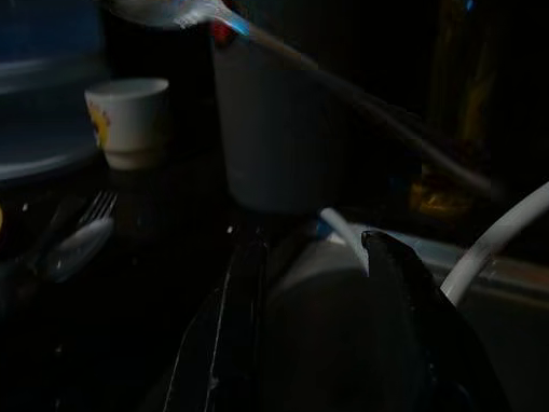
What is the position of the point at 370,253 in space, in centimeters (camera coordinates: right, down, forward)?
(2.4, 1.2, 10.8)

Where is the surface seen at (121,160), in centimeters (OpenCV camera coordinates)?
(-15.2, -4.6, 43.0)

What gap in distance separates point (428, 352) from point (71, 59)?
441 mm

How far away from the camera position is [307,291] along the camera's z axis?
1.057 feet

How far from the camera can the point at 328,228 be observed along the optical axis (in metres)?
0.365

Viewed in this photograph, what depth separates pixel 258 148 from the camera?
337 millimetres

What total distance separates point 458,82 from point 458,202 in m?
0.107

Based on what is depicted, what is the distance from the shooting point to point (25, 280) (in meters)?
0.267

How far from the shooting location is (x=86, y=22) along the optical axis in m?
0.444

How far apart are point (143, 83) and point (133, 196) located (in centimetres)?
14.4

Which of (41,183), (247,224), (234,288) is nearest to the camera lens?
(234,288)

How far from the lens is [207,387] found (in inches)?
2.48

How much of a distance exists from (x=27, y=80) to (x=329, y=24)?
288mm

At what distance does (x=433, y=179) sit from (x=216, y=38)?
20.4 cm

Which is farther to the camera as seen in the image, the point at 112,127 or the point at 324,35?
the point at 112,127

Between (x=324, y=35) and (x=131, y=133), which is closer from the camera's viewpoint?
(x=324, y=35)

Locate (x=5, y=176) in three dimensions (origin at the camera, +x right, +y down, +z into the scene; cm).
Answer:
(-25.2, -2.8, 41.0)

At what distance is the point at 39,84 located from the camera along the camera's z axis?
0.404m

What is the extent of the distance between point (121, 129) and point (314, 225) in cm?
20.5

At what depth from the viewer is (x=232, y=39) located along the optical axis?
0.297 meters

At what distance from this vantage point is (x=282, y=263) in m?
0.333

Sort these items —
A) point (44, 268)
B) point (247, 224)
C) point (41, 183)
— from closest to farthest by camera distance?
point (44, 268) < point (247, 224) < point (41, 183)
